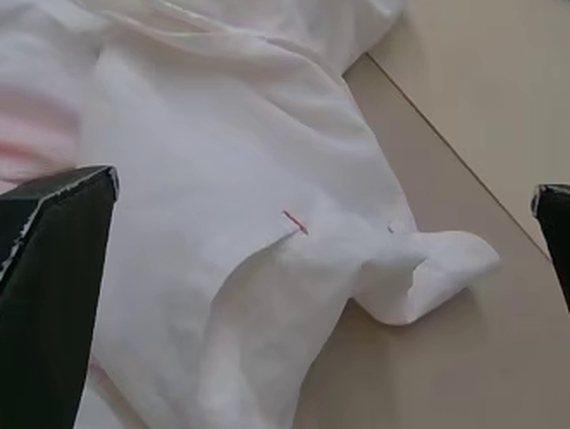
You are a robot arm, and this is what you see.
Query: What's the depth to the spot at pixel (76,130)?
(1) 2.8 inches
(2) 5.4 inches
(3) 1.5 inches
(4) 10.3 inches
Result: 4
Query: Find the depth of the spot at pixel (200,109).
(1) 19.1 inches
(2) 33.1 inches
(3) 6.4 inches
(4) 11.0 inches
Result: 4
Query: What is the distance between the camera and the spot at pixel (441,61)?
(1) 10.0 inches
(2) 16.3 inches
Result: 2
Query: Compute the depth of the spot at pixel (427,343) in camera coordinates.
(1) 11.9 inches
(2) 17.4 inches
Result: 1
